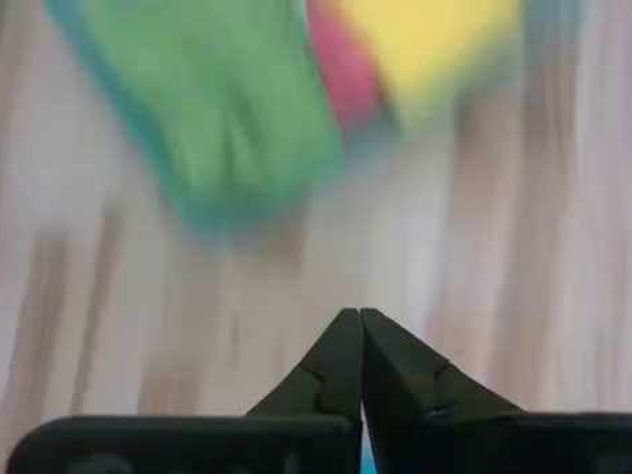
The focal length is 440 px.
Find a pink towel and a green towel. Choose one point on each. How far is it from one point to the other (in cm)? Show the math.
Pink towel: pixel (347, 70), depth: about 28.1 cm
Green towel: pixel (208, 59), depth: about 29.2 cm
Offset in the image plane: about 9.2 cm
Depth offset = 29.2 - 28.1 = 1.1 cm
Total distance = sqrt(offset in the image plane^2 + depth offset^2) = sqrt(9.2^2 + 1.1^2) = 9.3 cm
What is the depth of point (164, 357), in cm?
28.4
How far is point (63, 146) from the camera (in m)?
0.300
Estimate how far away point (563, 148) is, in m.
0.297
